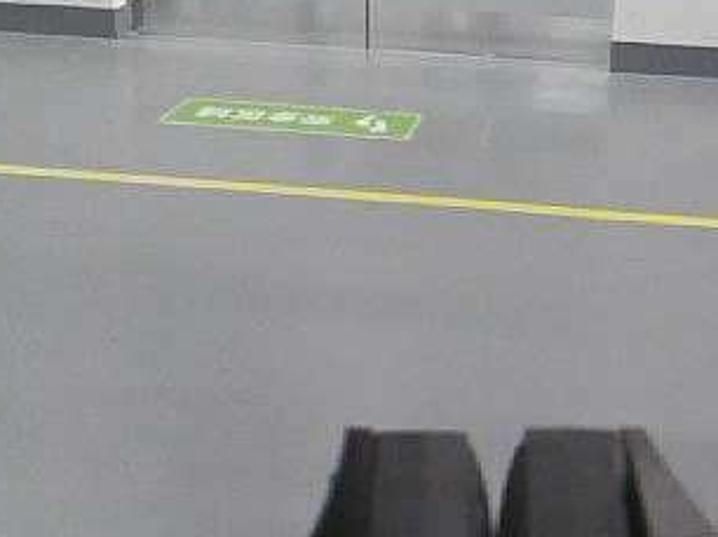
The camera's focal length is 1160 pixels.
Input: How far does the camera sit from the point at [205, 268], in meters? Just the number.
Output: 2.484
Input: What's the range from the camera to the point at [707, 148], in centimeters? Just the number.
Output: 320.1
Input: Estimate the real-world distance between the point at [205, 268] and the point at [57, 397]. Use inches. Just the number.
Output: 21.7
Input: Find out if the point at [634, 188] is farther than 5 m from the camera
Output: nope
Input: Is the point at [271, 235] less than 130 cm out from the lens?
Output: nope
